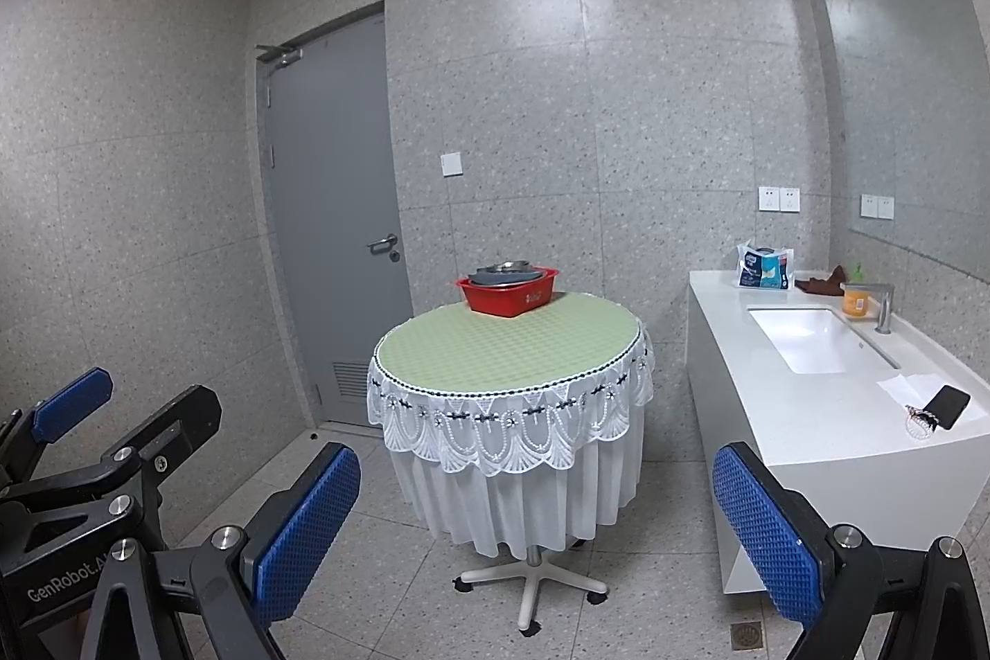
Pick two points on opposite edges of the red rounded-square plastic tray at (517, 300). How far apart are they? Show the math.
Physical size ≈ 24.6 cm
Edges: (466, 300), (552, 288)
Apparent size = √((552 - 466)² + (300 - 288)²) = 87 px
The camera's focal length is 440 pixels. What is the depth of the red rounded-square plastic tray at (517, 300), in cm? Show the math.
Depth = focal length × physical size / apparent size = 440 × 24.6 / 87 = 124.4 cm
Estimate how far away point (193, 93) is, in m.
1.637
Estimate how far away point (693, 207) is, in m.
1.725
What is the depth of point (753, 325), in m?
1.197
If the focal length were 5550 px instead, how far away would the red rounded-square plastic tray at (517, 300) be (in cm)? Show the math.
Depth = focal length × physical size / apparent size = 5550 × 24.6 / 87 = 1569.3 cm
